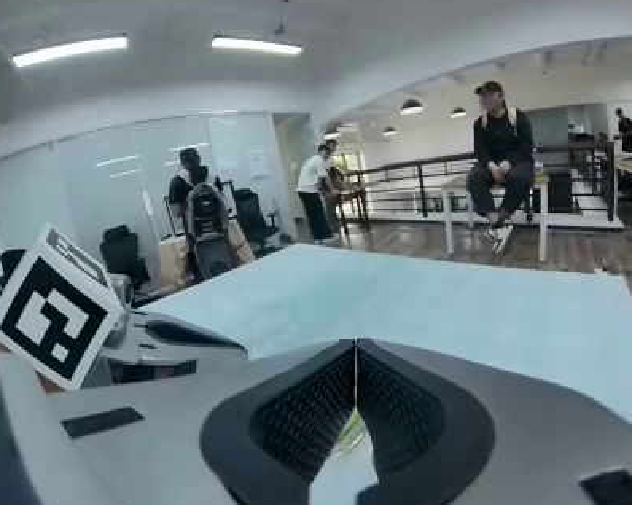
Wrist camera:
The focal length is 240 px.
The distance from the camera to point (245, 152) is 3.42 m.
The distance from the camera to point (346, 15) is 2.52 m.
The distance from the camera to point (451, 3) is 1.61 m.
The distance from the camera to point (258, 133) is 3.47 m.
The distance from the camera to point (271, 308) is 0.64 m.
